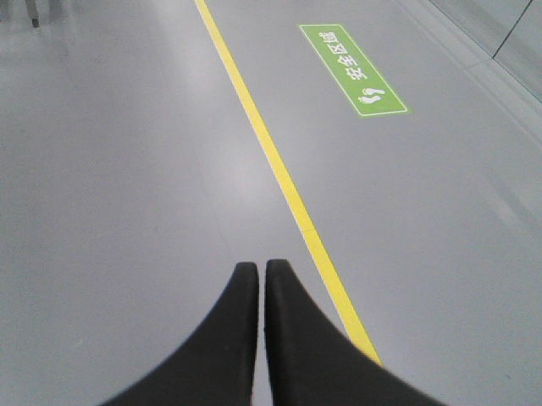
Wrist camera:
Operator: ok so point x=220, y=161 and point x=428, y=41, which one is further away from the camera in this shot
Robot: Point x=428, y=41.
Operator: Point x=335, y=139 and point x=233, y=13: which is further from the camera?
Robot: Point x=233, y=13.
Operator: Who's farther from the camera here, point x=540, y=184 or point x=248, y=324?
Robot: Point x=540, y=184.
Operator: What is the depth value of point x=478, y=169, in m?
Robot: 1.76 meters.
